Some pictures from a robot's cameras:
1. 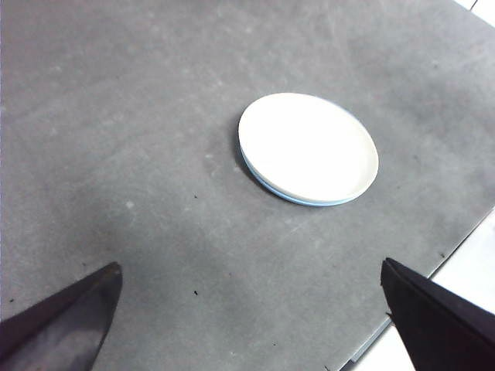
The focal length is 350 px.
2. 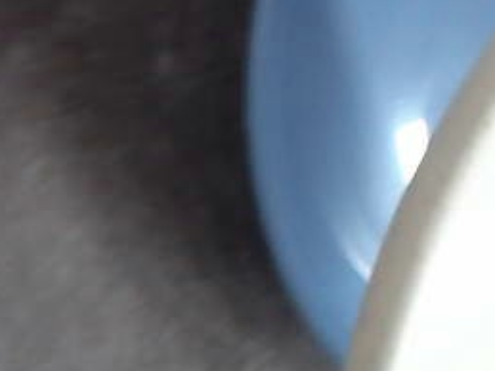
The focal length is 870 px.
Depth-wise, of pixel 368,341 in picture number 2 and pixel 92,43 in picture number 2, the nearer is pixel 368,341 in picture number 2.
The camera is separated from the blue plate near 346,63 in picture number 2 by 23 centimetres.
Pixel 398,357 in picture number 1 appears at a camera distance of 38 centimetres.
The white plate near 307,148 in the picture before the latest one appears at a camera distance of 52 centimetres.
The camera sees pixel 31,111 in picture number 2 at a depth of 20 centimetres.
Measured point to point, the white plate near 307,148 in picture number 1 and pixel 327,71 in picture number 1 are 20 centimetres apart.
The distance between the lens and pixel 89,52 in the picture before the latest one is 56 centimetres.
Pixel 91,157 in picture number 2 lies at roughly 21 centimetres from the camera.
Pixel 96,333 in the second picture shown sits 21 centimetres from the camera.
